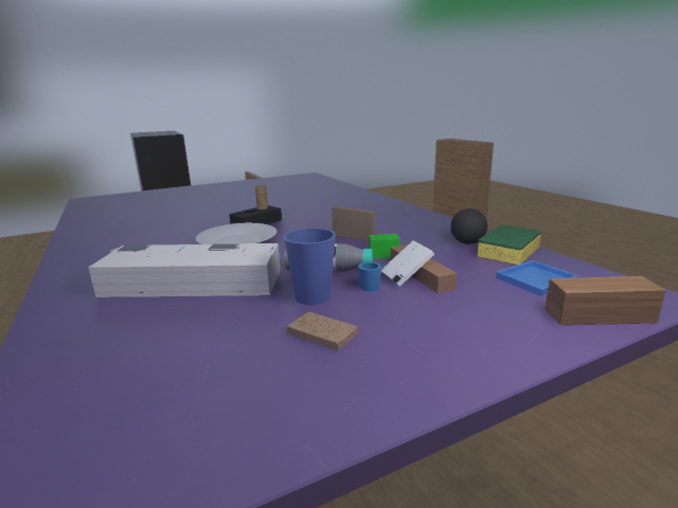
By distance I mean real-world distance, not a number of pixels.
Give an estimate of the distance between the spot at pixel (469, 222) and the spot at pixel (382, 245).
165 millimetres
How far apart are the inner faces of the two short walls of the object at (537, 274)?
80 millimetres
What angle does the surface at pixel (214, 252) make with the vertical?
90°
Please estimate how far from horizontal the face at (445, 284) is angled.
90°
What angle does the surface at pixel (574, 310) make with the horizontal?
90°
